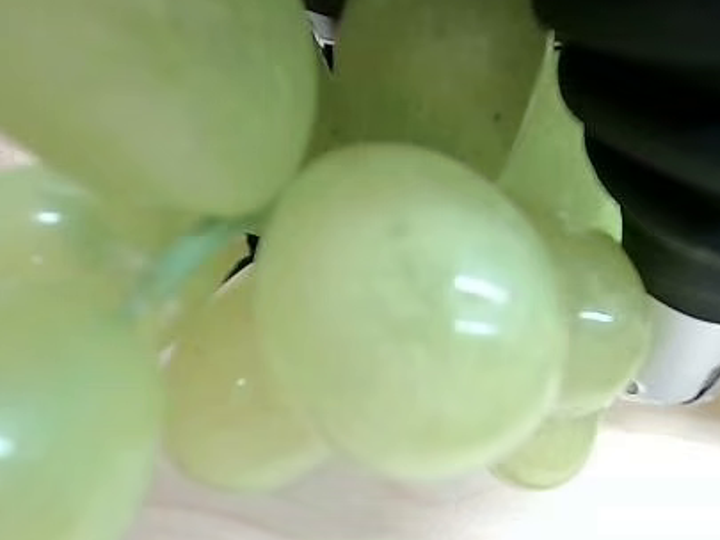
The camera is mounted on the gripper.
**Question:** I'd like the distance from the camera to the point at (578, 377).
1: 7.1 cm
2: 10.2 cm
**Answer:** 1

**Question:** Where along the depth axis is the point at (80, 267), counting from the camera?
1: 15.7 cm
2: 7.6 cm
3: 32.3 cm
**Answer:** 2

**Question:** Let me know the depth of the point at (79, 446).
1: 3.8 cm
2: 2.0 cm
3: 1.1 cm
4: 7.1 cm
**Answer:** 4

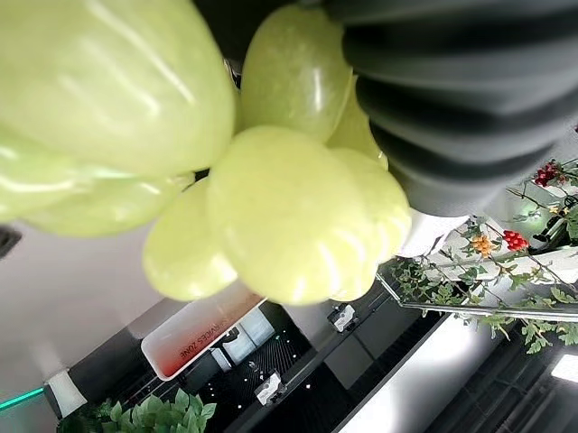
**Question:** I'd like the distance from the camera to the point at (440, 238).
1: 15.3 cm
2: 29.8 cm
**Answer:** 1

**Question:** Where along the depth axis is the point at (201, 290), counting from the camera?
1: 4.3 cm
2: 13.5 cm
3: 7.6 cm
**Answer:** 3

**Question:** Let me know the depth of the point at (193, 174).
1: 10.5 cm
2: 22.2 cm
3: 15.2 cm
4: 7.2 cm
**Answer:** 4

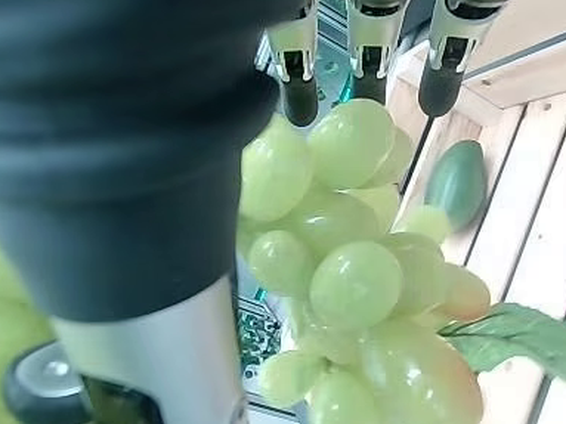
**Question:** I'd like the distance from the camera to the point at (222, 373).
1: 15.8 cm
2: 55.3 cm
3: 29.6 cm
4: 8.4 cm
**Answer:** 4

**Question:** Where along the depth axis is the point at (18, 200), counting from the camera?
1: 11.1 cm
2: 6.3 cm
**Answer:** 2

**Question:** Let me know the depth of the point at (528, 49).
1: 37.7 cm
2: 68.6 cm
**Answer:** 1

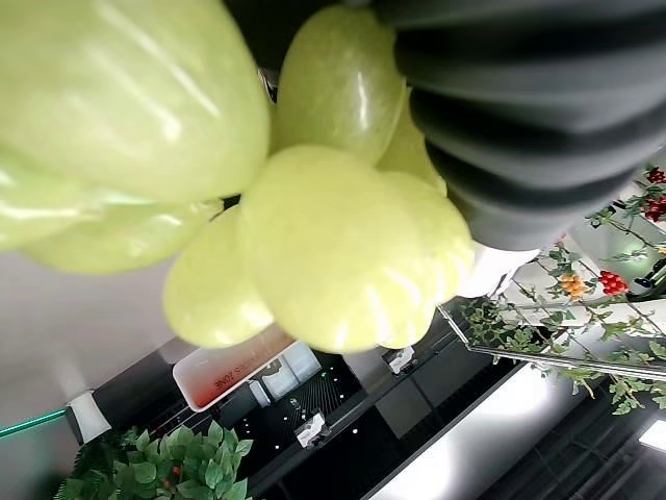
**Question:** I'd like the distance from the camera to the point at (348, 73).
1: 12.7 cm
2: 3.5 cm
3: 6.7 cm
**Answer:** 3

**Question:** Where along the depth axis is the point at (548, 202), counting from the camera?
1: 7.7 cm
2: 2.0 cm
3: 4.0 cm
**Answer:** 1

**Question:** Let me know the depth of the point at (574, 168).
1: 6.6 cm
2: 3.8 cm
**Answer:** 1

